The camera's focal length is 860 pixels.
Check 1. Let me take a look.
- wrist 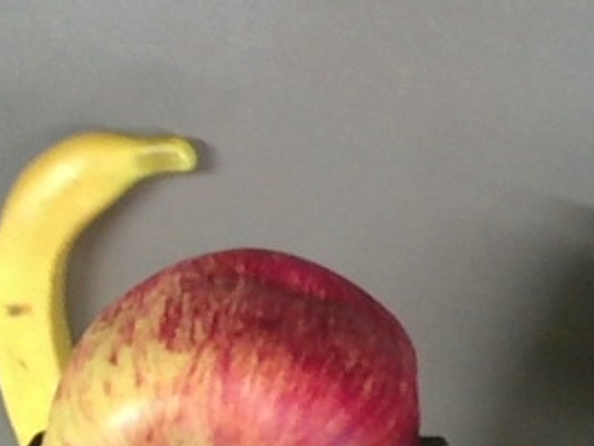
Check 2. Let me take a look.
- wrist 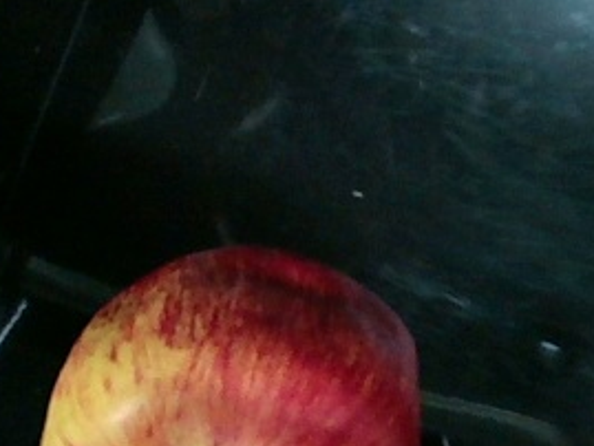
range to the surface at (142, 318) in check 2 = 5.6 inches.
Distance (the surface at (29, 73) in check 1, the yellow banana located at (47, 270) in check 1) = 3.8 inches.
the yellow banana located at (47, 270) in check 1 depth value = 15.7 inches.
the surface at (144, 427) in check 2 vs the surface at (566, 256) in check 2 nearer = The surface at (144, 427) in check 2.
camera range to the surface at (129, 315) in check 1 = 5.7 inches.
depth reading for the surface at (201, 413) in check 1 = 5.0 inches.
